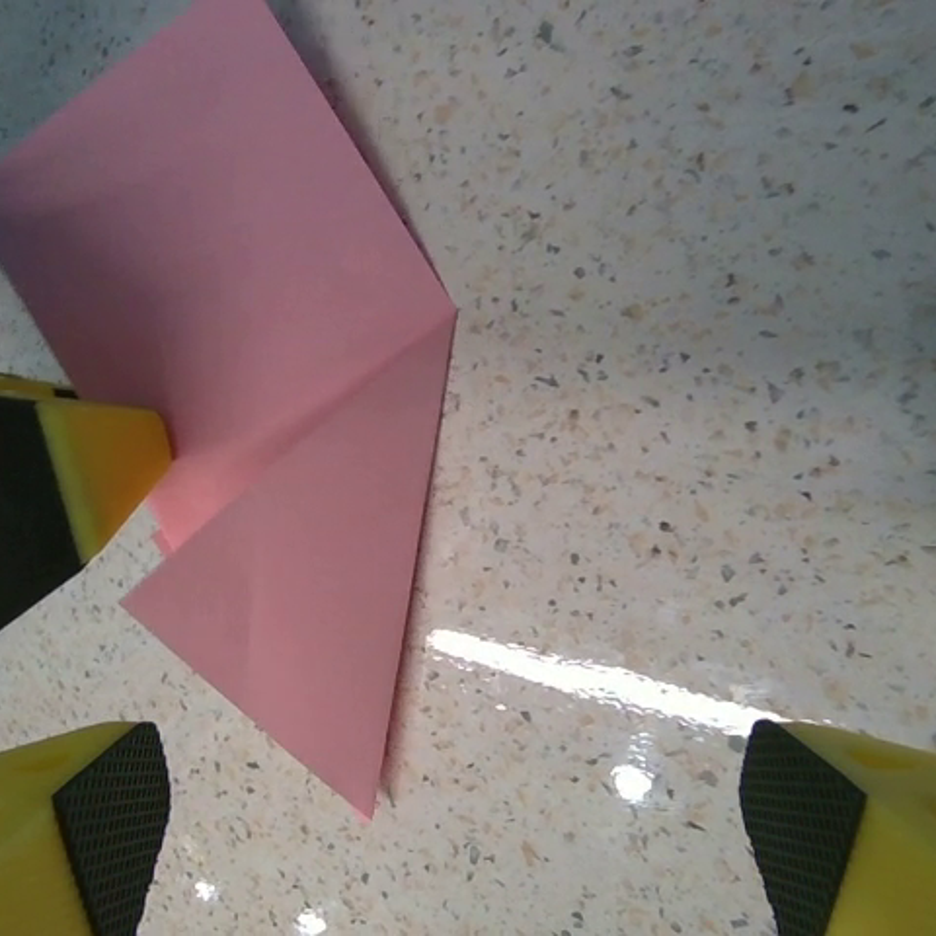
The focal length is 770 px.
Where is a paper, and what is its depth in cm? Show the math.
Pixel: (217, 272)
Edge pixels: (130, 57), (389, 709)
Size in the image = √((389 − 130)² + (709 − 57)²) = 702 px
Real size ≈ 18.7 cm
Distance from the camera = focal length × real size / size in the image = 770 × 18.7 / 702 = 20.5 cm
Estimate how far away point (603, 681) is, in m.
0.16
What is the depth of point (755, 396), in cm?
13.7
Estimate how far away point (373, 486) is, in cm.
18.9
